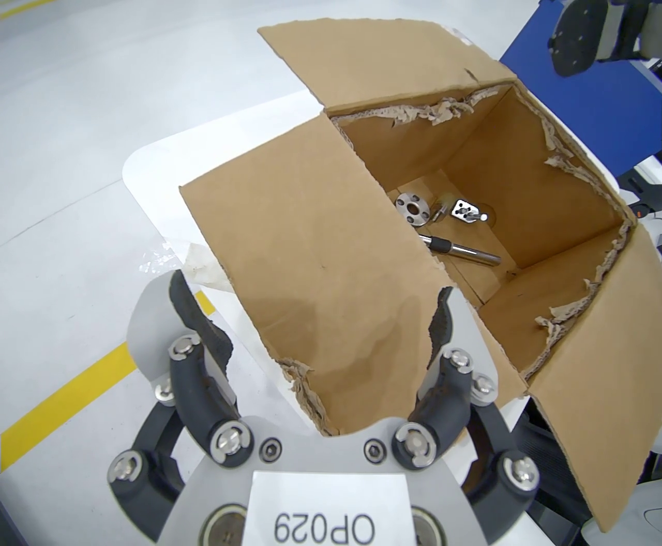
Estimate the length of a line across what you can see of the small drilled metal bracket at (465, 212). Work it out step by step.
Physical span ~ 5.3 cm
Edges: (454, 206), (483, 221)
Apparent span = sqrt((483 - 454)**2 + (221 - 206)**2) = 33 px
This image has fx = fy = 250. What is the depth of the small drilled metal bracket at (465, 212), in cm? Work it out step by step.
Depth = focal length * physical span / apparent span = 250 * 5.3 / 33 = 40.2 cm
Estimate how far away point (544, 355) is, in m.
0.158
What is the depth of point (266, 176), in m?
0.167
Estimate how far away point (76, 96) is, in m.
1.067
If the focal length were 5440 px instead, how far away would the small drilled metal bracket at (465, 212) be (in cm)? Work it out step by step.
Depth = focal length * physical span / apparent span = 5440 * 5.3 / 33 = 873.7 cm
